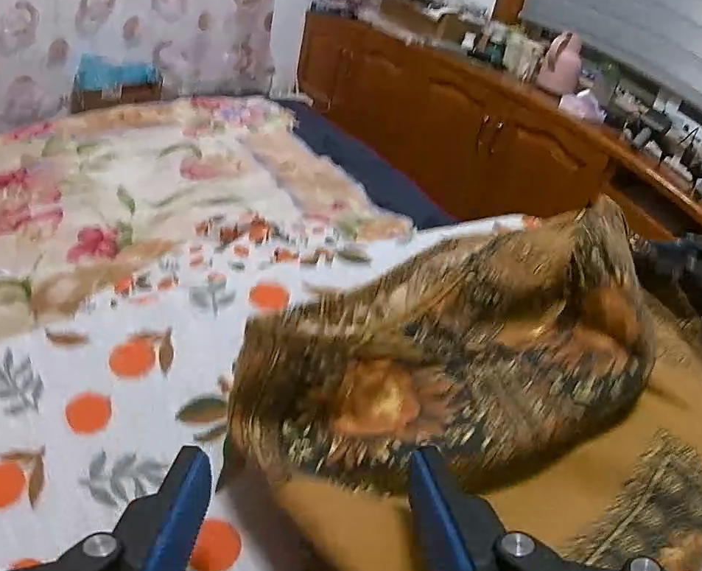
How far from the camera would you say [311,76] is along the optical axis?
6.702ft

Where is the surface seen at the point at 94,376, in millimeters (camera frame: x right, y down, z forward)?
(-113, 38, 175)

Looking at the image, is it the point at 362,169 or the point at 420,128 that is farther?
the point at 420,128

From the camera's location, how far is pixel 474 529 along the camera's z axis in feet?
0.259

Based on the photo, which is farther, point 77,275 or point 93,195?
point 93,195

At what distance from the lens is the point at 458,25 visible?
1.488 m

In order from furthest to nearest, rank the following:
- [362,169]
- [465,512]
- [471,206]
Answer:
[471,206] > [362,169] > [465,512]

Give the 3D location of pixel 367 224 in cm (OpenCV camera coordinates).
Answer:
(3.1, -11.6, 85.7)

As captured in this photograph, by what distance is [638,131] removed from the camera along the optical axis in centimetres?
110.1

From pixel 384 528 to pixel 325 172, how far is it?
94.5 centimetres

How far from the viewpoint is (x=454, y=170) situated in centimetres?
153.3

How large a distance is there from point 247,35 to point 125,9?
1.847 feet

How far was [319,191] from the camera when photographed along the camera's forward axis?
924mm

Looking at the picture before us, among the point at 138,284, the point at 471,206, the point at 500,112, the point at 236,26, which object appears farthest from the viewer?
the point at 236,26

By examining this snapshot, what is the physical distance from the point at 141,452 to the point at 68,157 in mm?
968

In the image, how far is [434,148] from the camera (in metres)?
1.580

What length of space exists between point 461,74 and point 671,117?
781 mm

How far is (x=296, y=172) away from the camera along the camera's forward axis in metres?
0.972

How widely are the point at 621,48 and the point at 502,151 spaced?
738mm

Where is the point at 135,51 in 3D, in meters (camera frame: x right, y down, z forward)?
(-0.846, -0.992, 1.535)

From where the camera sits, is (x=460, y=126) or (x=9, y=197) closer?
(x=9, y=197)

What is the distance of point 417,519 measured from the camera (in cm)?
9.8
